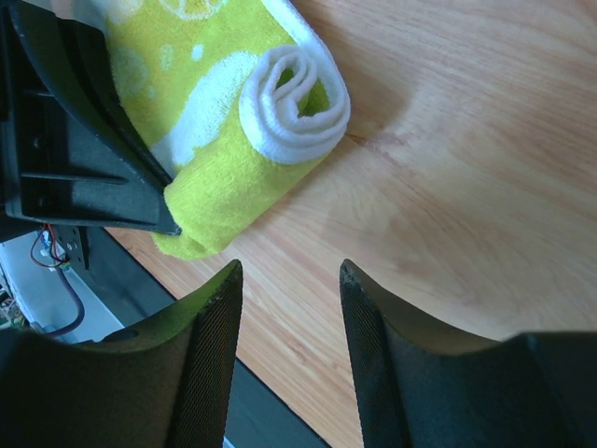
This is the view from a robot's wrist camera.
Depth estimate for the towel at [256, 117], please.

113 millimeters

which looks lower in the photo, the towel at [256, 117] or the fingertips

the fingertips

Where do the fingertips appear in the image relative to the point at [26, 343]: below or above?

above

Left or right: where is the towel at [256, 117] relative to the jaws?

left

